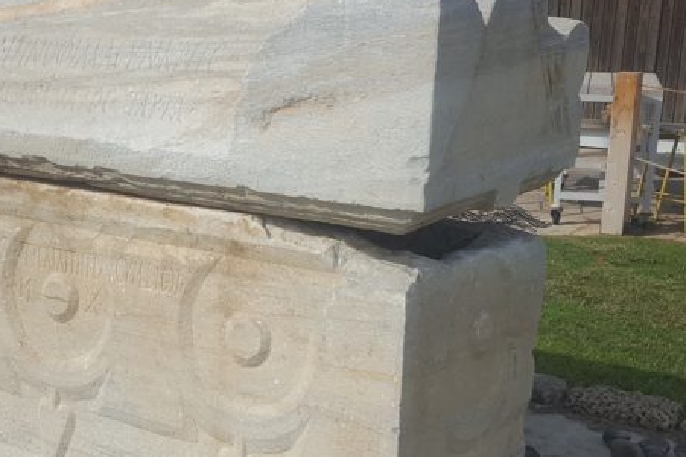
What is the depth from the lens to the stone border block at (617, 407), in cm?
402.7
